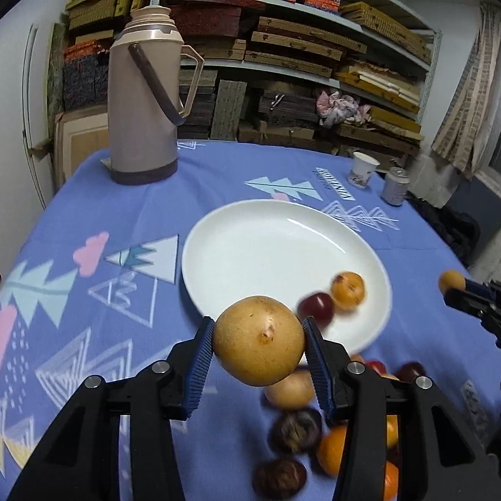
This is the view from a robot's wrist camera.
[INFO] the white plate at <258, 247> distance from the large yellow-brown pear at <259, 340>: 235 millimeters
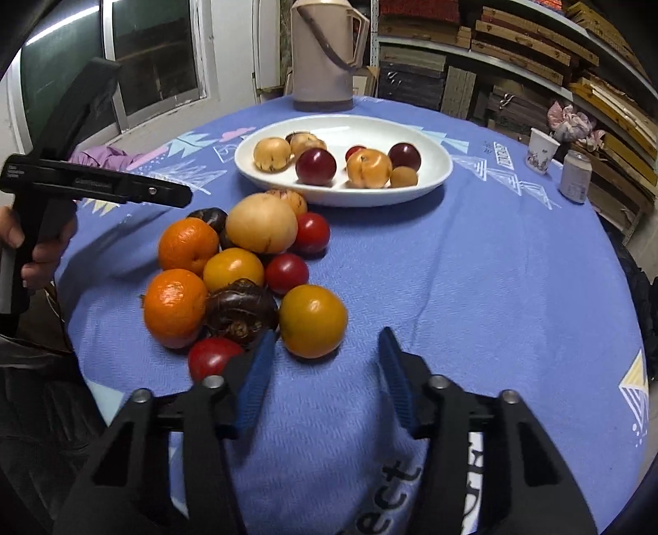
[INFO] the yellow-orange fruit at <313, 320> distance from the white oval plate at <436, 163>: 254 millimeters
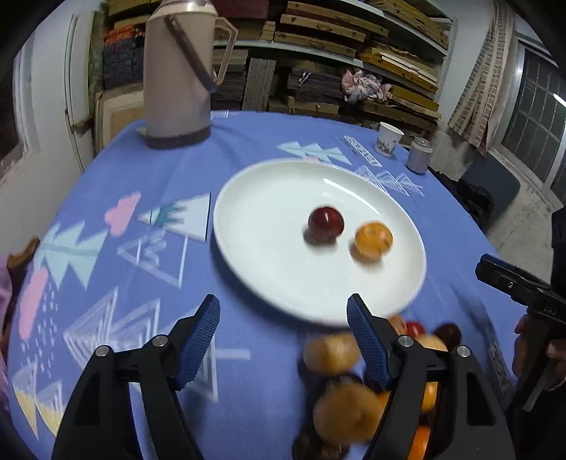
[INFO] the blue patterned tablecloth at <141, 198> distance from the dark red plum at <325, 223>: 259 millimeters
